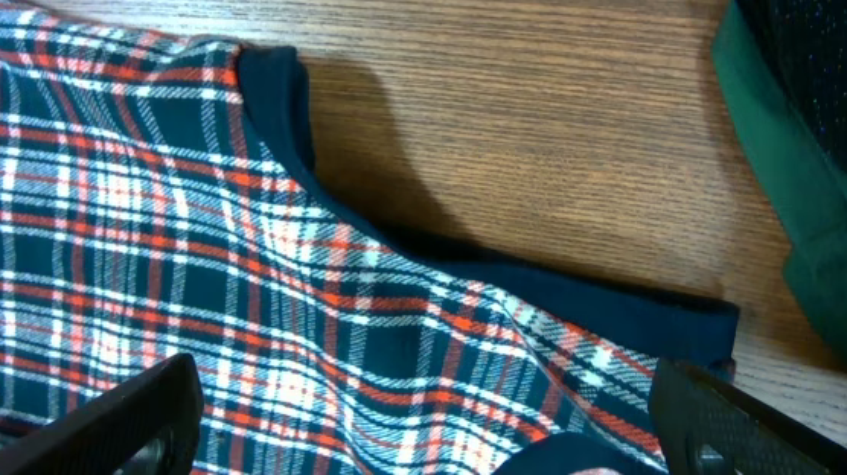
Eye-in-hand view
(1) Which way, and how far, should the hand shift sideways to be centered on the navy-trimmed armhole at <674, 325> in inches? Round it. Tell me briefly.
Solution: Probably 3 in right.
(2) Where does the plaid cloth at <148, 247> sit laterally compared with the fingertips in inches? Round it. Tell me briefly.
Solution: Roughly 5 in left for the plaid cloth.
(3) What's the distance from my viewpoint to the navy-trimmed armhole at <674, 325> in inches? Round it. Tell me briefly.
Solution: It's about 6 in away.
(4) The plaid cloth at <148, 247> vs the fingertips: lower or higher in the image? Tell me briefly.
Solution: The plaid cloth at <148, 247> is higher in the image.
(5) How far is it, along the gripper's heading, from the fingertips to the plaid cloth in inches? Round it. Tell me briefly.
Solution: About 4 in along the axis.
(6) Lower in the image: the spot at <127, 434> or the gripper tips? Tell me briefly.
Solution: The spot at <127, 434> is lower in the image.
